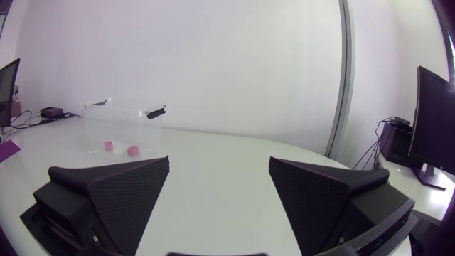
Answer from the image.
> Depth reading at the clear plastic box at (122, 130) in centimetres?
38.1 cm
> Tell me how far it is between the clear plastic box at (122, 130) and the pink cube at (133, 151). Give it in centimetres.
6.8 cm
